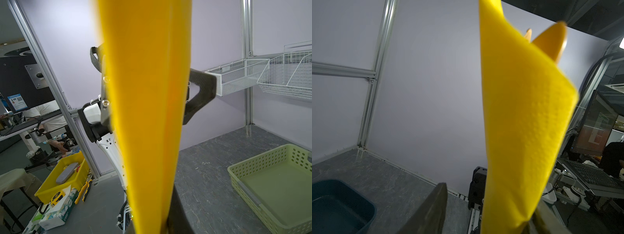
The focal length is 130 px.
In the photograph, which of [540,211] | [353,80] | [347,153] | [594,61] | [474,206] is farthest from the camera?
[347,153]

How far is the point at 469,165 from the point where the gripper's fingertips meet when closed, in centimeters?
67.5

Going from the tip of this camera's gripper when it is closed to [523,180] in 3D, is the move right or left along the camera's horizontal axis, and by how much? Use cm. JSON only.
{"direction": "right", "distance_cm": 1.6}

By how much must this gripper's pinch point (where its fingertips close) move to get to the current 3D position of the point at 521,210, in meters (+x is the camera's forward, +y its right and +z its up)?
(-0.035, 0.017, 0.009)

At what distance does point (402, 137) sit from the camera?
79.9cm

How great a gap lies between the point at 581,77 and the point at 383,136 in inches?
42.99

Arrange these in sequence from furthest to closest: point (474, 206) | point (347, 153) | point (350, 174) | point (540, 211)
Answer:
point (347, 153)
point (350, 174)
point (474, 206)
point (540, 211)

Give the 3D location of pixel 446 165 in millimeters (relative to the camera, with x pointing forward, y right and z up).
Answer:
(765, -120, -255)

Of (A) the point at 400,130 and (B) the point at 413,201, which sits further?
(A) the point at 400,130

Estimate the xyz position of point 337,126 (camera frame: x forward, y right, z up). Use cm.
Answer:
(69.6, -62.4, -4.2)

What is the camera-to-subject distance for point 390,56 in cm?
73.9

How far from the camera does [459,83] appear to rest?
2.239ft

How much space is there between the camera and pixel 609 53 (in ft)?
1.623

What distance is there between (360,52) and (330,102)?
24.6 cm

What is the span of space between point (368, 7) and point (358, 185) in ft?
2.346

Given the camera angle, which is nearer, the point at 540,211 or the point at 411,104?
the point at 540,211

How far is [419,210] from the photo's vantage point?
0.073m

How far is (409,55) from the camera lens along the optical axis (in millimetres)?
716

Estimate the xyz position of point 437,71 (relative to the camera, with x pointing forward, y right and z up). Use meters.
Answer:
(0.697, -0.157, 0.223)

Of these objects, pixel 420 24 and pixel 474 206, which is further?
pixel 420 24

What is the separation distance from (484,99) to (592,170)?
34.17 inches

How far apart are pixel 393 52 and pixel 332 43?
0.226m

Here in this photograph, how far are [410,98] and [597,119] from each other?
35.02 inches

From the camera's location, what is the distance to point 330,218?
0.473 meters

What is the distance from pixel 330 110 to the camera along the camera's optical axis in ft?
2.107

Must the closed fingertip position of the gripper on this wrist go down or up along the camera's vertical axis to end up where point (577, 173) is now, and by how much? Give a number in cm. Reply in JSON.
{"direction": "down", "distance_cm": 18.0}

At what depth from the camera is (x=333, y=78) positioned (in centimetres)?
60.4
